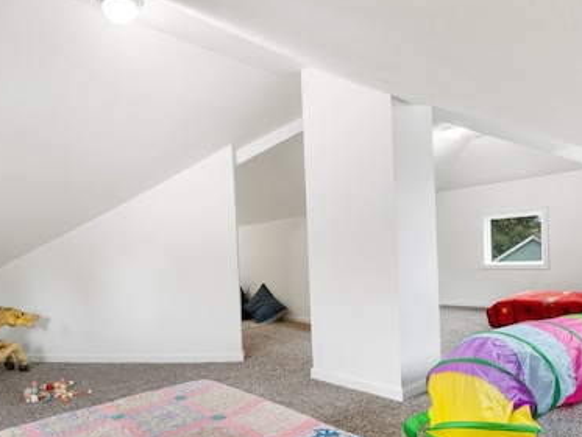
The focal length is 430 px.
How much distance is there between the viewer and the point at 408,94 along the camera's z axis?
2513 mm

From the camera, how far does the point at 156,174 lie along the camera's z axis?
3.74m

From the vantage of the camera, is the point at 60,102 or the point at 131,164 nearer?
the point at 60,102

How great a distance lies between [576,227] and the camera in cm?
571

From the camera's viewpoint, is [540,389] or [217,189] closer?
[540,389]

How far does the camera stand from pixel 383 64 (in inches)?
61.3

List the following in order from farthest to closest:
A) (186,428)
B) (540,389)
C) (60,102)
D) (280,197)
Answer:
(280,197), (60,102), (540,389), (186,428)

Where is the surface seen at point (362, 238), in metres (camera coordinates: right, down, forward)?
(0.45, 0.14, 3.00)

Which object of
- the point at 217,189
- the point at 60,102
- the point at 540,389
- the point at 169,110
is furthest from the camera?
the point at 217,189

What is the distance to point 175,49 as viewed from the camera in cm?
278

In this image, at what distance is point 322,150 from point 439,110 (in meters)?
0.86

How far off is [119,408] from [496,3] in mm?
1828

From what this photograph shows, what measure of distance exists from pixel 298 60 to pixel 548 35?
99.4 inches

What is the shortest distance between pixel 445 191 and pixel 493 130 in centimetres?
309

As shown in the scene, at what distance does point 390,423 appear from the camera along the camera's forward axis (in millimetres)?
2461

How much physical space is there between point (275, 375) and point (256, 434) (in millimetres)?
1948

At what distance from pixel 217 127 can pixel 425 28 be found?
9.39 feet

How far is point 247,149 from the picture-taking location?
4.12 m

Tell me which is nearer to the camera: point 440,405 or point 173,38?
point 440,405

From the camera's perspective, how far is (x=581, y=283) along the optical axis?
5.69 m

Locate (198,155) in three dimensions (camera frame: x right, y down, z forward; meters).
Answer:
(-0.86, -0.57, 3.80)

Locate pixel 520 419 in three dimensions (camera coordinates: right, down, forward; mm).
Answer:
(944, 852, 1968)

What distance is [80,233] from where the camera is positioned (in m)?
3.94
